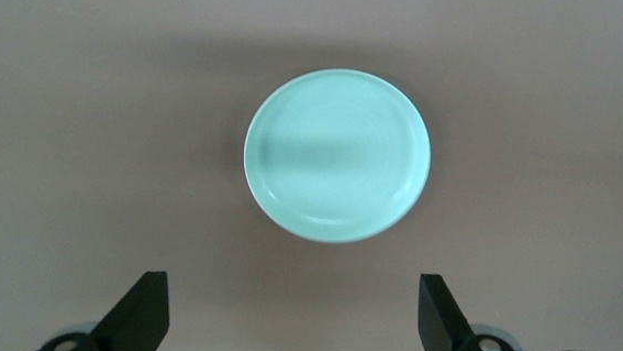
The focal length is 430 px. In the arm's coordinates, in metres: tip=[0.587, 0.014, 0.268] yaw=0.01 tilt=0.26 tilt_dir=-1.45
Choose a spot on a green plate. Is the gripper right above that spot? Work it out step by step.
Green plate: pixel (337, 154)
Going straight down, the gripper lands at: (302, 95)
Error right in the image ≈ 0.033 m
Error up in the image ≈ -0.064 m
Image right, in the arm's axes = (cos(yaw), sin(yaw)) = (cos(0.01), sin(0.01)) = (1.000, 0.010)
Image up, in the arm's axes = (-sin(yaw), cos(yaw)) = (-0.010, 1.000)
Move = error right · image right + error up · image up = 0.033 · (1.000, 0.010) + (-0.064) · (-0.010, 1.000) = (0.034, -0.064) m
Goal = tip + move = (0.587, 0.014) + (0.034, -0.064) = (0.621, -0.050) m
Length of the move = √(0.034² + (-0.064)²) = 0.072 m
Lined up (within 0.02 m)? 0.072 ≥ 0.02, so no
